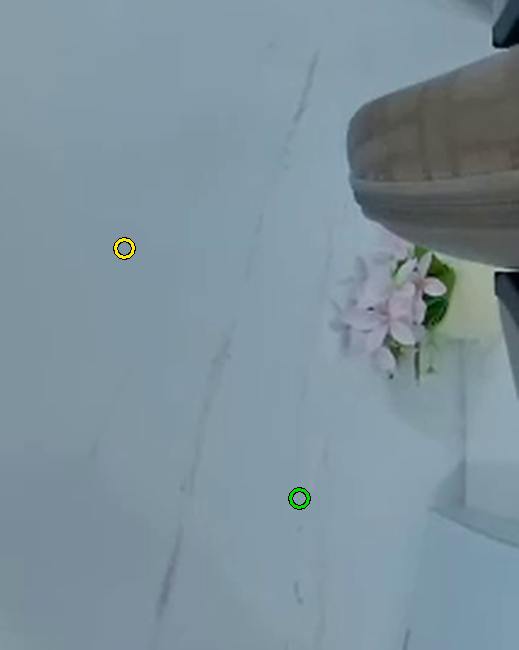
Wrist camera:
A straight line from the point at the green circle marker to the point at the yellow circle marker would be 36.8 cm long.
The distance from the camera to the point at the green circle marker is 42.3 cm.
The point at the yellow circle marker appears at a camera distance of 49.3 cm.
